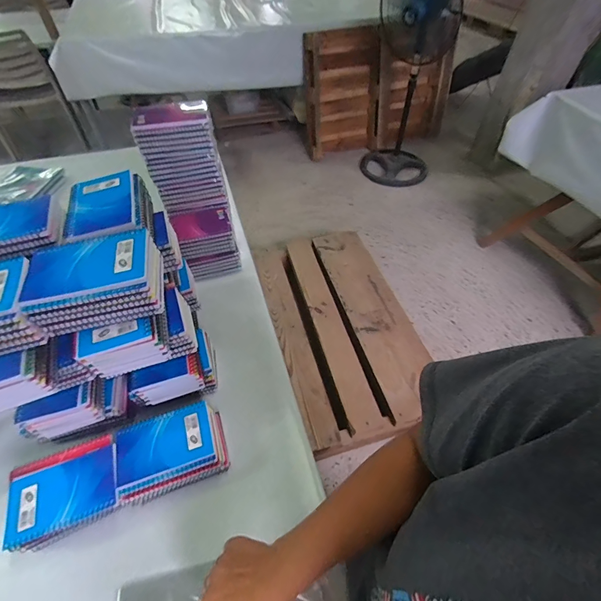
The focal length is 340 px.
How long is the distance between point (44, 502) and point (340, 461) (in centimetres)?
99.9

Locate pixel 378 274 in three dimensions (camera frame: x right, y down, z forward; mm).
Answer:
(375, -126, 1629)

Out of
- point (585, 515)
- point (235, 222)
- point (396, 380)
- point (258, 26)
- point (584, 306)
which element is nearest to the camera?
point (585, 515)

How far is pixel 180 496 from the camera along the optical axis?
0.505 metres

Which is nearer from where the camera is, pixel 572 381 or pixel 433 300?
pixel 572 381

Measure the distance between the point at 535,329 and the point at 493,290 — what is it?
0.878 ft

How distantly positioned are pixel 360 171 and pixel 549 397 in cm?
249.6

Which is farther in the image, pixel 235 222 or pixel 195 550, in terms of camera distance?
pixel 235 222

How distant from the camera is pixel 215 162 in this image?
663 mm

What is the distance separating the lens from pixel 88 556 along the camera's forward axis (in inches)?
18.05

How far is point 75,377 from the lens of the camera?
0.450 meters

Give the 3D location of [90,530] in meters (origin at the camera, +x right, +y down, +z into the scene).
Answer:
(-0.297, 0.324, 0.477)

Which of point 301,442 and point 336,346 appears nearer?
point 301,442

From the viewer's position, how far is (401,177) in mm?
2441

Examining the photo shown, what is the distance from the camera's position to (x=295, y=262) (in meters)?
1.692

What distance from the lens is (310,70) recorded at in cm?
231.0

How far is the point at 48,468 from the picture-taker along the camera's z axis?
0.463 metres

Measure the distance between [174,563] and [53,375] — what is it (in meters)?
0.296

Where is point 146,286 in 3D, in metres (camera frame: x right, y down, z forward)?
(-0.169, -0.016, 0.372)

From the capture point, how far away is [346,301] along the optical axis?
4.900ft

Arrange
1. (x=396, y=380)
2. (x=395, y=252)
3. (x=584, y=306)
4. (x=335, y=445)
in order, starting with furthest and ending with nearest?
(x=395, y=252), (x=584, y=306), (x=396, y=380), (x=335, y=445)

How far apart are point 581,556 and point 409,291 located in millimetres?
1658
